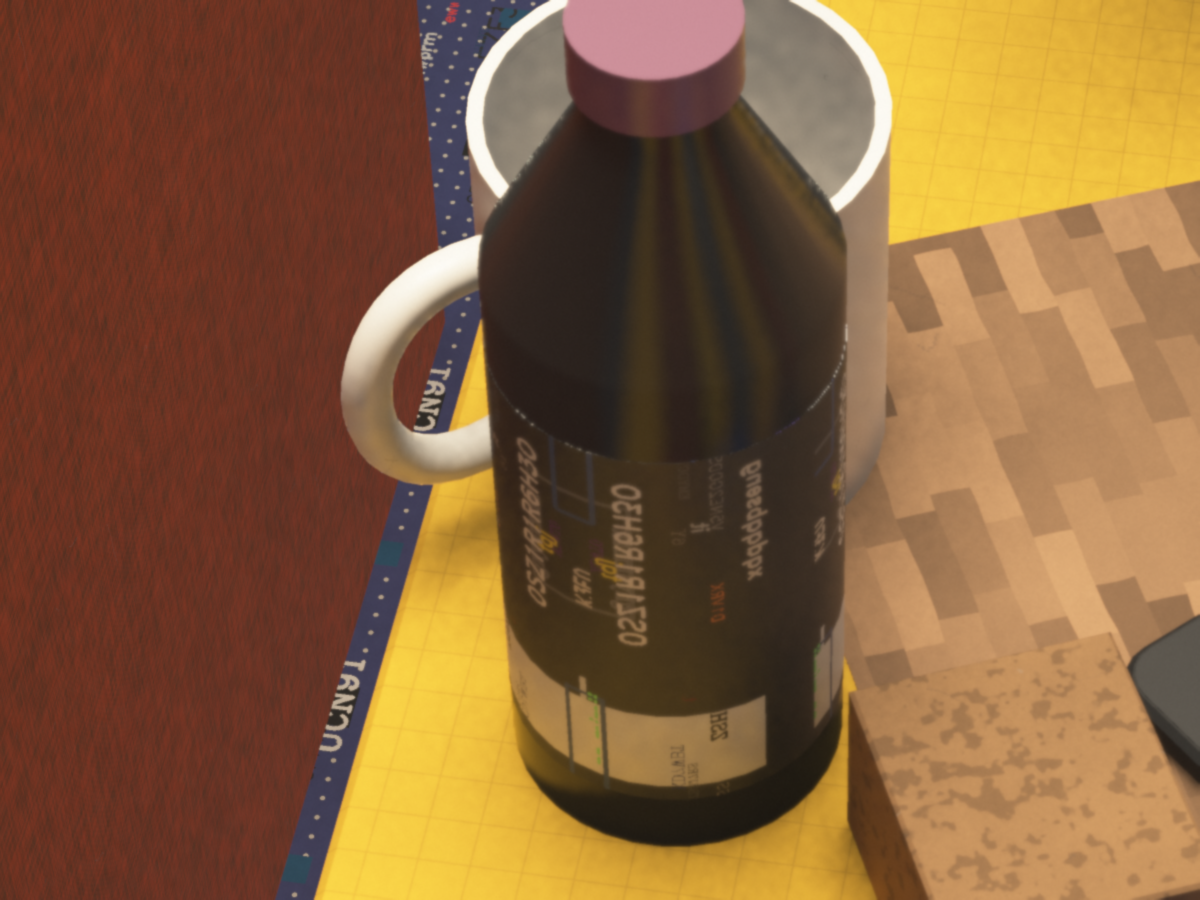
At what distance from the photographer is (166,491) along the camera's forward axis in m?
1.691

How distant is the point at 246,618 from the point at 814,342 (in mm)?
1114

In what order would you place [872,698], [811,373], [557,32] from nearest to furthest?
[811,373], [872,698], [557,32]

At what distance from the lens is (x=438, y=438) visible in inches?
34.44

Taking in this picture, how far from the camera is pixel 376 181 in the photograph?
78.92 inches

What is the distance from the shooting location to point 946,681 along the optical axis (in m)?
0.813

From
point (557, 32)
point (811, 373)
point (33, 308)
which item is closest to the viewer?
point (811, 373)

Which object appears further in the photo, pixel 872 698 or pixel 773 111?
pixel 773 111

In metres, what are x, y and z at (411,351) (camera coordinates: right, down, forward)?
(-0.091, -0.048, 2.131)

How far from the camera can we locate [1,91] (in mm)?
1419

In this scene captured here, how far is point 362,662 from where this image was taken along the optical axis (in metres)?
2.061

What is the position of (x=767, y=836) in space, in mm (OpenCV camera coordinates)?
(32, 74, 842)

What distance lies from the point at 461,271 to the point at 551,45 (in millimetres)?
61

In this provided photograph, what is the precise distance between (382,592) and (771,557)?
131.1 cm

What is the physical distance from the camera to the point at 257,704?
1890 millimetres

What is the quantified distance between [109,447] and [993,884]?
86.0cm

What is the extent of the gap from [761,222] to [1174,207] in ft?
0.752

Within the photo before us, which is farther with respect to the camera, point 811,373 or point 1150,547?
point 1150,547

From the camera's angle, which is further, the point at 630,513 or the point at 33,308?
the point at 33,308

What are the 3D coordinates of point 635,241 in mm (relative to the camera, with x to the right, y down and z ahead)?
(6, -35, 737)

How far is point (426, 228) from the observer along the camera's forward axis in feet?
6.993

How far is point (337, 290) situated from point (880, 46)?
0.979 m

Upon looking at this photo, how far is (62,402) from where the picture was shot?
1533mm
